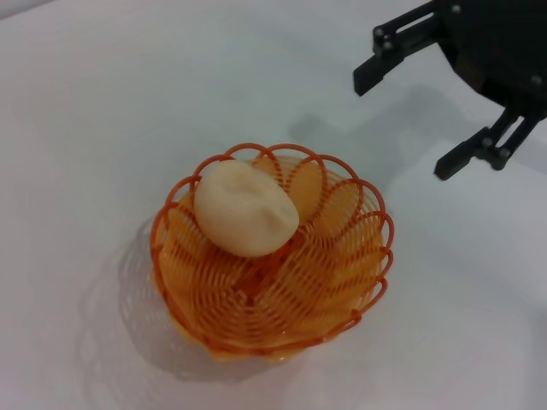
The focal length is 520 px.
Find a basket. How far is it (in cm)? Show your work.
Position in the image: (368, 256)
Opposite edges: (150, 248), (391, 252)
Size in pixels = √((391 - 150)² + (252 - 248)²) = 241 px
Actual size ≈ 14.9 cm
Depth = focal length × actual size / size in pixels = 520 × 14.9 / 241 = 32.1 cm
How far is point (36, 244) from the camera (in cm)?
31.2
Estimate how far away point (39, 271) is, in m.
0.301
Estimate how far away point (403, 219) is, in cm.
43.2
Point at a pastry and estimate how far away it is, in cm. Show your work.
Position in the image: (246, 210)
Opposite edges: (197, 182), (290, 238)
Size in pixels = √((290 - 197)² + (238 - 182)²) = 109 px
Actual size ≈ 6.7 cm
Depth = focal length × actual size / size in pixels = 520 × 6.7 / 109 = 32.0 cm
